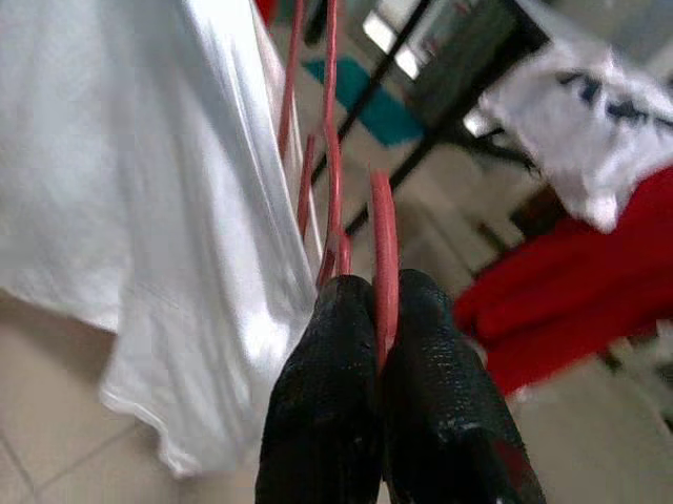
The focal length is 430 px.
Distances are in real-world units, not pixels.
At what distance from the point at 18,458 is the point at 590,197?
87.6cm

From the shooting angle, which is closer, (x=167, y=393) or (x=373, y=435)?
(x=373, y=435)

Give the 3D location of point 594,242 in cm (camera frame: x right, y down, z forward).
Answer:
(27.3, -0.5, 44.4)

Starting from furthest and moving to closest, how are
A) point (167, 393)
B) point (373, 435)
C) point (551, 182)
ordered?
point (551, 182) > point (167, 393) > point (373, 435)

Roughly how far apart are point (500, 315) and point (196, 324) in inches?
14.53

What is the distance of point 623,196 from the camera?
16.93 inches

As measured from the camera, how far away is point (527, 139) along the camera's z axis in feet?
1.738

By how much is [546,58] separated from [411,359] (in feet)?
1.967

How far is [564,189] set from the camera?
0.463 m

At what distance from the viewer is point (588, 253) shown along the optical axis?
445 millimetres

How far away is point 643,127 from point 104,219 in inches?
20.47

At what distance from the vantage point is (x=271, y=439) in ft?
0.198

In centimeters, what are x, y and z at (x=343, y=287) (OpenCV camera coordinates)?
(0.1, 0.7, 7.8)

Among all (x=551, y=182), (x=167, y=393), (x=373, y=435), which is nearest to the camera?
(x=373, y=435)

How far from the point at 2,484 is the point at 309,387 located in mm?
822

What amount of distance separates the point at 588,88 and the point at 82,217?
1.802 ft

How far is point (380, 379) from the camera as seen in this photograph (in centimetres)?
6.6

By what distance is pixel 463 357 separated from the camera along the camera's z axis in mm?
64

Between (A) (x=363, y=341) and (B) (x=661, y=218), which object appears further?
(B) (x=661, y=218)

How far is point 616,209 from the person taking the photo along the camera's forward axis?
0.432 metres

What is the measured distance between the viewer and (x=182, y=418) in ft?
1.169

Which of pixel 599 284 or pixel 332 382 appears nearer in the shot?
pixel 332 382

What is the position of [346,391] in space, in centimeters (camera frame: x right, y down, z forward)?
(0.1, 2.0, 5.9)
